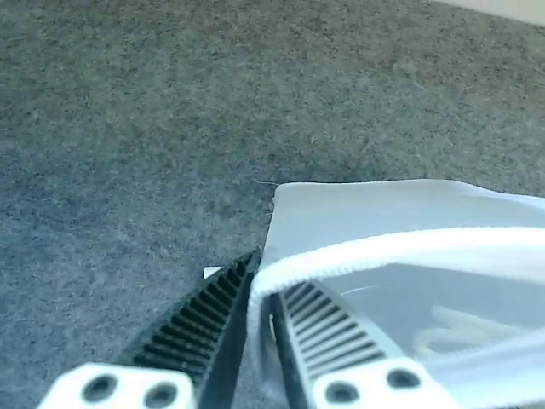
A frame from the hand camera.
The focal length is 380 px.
**Question:** What's the spatial distance between point (90, 21) and point (212, 112)? Give it in metres.
**Answer:** 0.121 m

**Question:** What's the spatial distance between point (274, 171) and point (292, 155)? Give it in metres.
**Answer:** 0.020 m

**Question:** What's the spatial distance between point (217, 102) and point (33, 263)? Give it in metres.
**Answer:** 0.166 m

**Question:** I'd like the distance from the camera to point (90, 21). Give it in metres.
**Answer:** 0.300 m

**Question:** By how much does the camera's distance to point (212, 112) exceed its distance to point (33, 263)? Give it in metres.
**Answer:** 0.049 m

**Question:** Let me know the depth of point (89, 320). Give it in metres.
**Answer:** 0.238 m

**Question:** How far does point (274, 171) lie from the point of view of this shot? Give it in metres.
**Answer:** 0.285 m

**Question:** Estimate the distance between the camera and point (217, 102). Give it in metres.
**Answer:** 0.295 m

